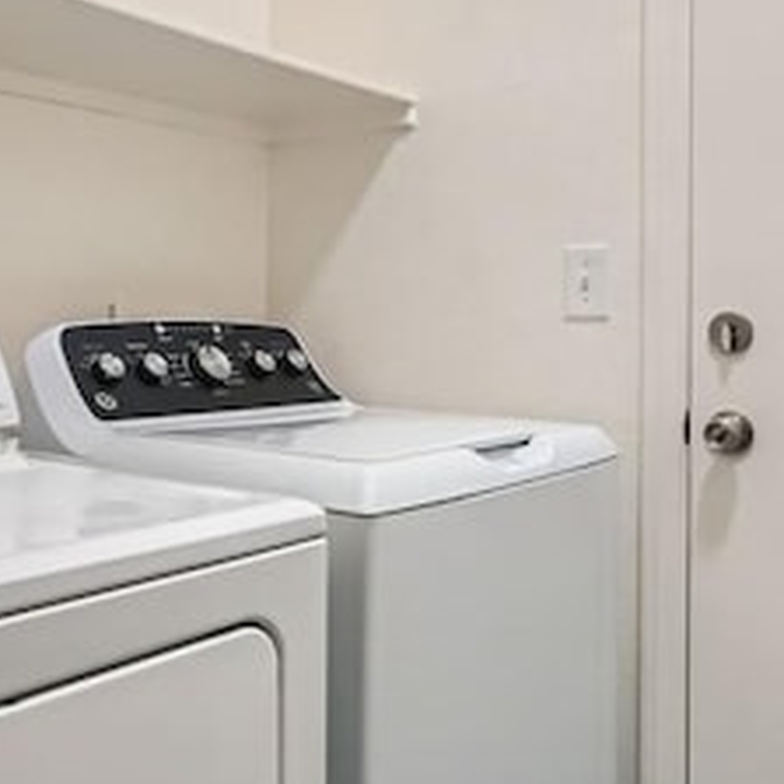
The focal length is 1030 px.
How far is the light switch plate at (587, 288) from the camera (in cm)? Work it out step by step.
Endpoints: (585, 244), (587, 322)
Physical size ~ 13.3 cm
Size in the image = sqrt((587 - 585)**2 + (322 - 244)**2) = 78 px
Distance from the camera = focal length * physical size / size in the image = 1030 * 13.3 / 78 = 175.6 cm
